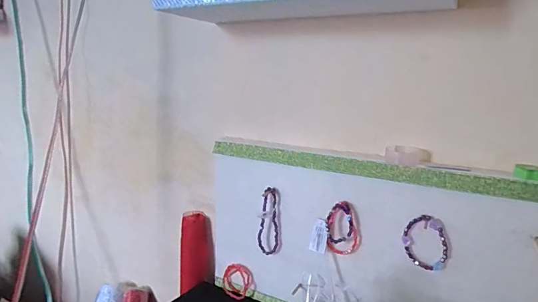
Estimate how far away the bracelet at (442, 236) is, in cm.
57.5
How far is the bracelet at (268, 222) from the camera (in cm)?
69.7
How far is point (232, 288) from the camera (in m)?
0.74
